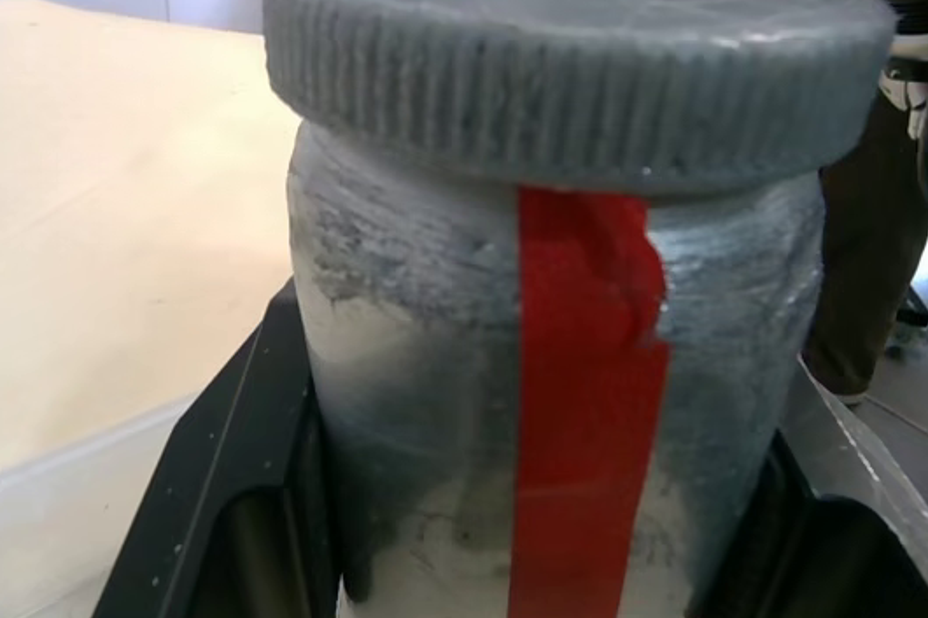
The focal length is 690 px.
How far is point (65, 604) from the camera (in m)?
0.188
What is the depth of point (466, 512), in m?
0.059
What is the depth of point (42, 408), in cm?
25.5
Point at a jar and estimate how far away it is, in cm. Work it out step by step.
Position in the image: (470, 396)
Edges: (298, 293), (818, 293)
Size in the image = 818 - 298 = 520 px
Real size ~ 4.6 cm
Depth = focal length * real size / size in the image = 690 * 4.6 / 520 = 6.1 cm
